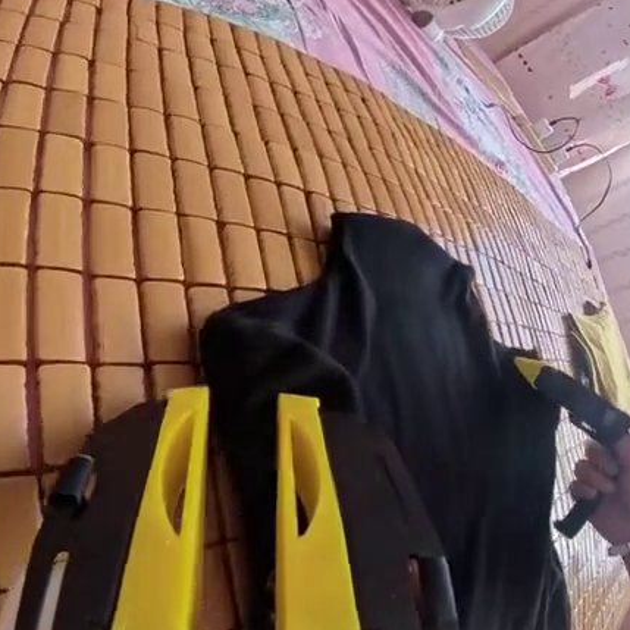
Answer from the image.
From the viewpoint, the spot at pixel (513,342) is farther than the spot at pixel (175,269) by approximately 0.22 m.
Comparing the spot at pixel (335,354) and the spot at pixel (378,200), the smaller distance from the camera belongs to the spot at pixel (335,354).
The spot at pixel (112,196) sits 0.17 m from the camera.
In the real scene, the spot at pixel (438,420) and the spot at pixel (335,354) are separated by 0.09 m, point to point.
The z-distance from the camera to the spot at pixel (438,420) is 0.25 m.
